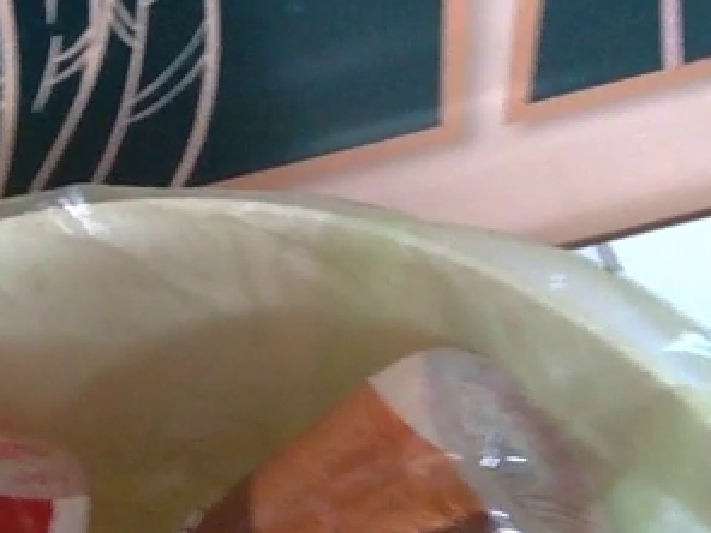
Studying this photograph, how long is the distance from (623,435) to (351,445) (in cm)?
5.1

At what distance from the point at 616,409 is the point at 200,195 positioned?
0.093 metres

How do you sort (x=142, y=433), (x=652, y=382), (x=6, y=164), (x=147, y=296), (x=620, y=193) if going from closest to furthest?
(x=652, y=382), (x=147, y=296), (x=142, y=433), (x=6, y=164), (x=620, y=193)

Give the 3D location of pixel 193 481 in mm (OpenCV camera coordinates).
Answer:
(-50, 66, 286)

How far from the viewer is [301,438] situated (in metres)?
0.186

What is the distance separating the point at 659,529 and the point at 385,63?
0.278m

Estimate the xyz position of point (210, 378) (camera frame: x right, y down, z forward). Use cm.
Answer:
(-3.9, 3.0, 24.7)

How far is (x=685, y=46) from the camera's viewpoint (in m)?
0.465

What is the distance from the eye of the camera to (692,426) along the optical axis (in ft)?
0.545

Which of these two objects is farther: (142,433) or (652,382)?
(142,433)

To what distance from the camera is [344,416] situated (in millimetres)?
178

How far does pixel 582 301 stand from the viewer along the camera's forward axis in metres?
0.179

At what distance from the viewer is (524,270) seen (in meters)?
0.184

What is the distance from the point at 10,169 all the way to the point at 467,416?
0.970 ft

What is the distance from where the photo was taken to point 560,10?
42.6 centimetres

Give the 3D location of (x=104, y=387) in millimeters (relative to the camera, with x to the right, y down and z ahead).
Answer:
(-66, 32, 245)

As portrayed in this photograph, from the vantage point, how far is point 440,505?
162 millimetres

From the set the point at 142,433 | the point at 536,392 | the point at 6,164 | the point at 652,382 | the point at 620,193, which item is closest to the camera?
the point at 652,382

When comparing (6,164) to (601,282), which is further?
(6,164)

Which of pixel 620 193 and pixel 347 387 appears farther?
pixel 620 193

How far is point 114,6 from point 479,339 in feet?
0.753

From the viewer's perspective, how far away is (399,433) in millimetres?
169

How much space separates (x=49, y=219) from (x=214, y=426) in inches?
3.55
